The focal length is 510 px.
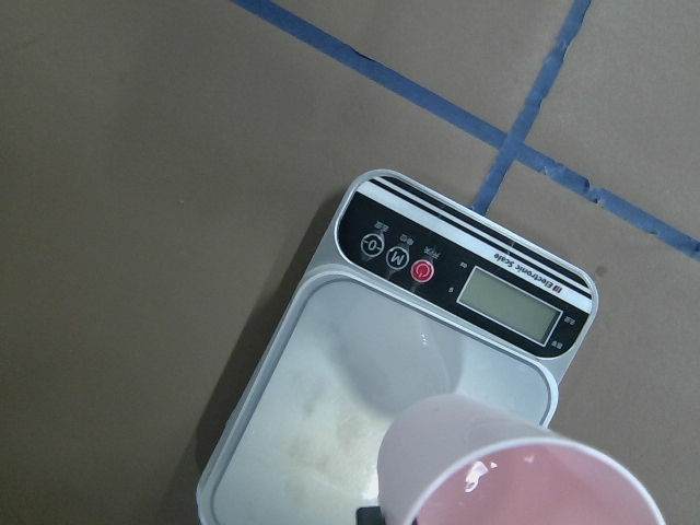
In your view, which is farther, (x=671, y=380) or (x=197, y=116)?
(x=671, y=380)

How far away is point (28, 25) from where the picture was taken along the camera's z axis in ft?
0.842

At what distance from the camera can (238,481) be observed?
0.248 metres

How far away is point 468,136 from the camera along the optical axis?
27.6 centimetres

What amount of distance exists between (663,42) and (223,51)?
23.9 centimetres

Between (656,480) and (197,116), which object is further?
(656,480)

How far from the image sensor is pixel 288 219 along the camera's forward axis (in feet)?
0.898

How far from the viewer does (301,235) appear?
0.901 feet

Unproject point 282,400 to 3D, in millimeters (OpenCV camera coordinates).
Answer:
(-33, 66, 247)

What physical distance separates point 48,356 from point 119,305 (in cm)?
4.7

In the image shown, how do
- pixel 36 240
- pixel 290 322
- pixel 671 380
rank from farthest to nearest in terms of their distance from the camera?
pixel 671 380 > pixel 36 240 > pixel 290 322

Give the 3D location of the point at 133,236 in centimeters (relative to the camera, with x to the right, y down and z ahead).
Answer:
(-11.4, -1.5, 26.9)

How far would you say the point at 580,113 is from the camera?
27.9 centimetres

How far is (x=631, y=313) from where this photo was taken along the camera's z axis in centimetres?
29.3

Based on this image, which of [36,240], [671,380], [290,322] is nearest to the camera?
[290,322]

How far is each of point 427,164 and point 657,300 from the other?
0.156 meters

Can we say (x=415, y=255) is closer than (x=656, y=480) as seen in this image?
Yes

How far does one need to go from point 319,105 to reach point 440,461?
0.187m

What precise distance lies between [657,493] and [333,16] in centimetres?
33.3

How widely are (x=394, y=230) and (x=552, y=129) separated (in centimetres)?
10.7

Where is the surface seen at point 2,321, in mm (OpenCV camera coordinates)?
(-184, 29, 268)

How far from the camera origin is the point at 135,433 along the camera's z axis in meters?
0.278

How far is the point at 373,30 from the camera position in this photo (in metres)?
0.268
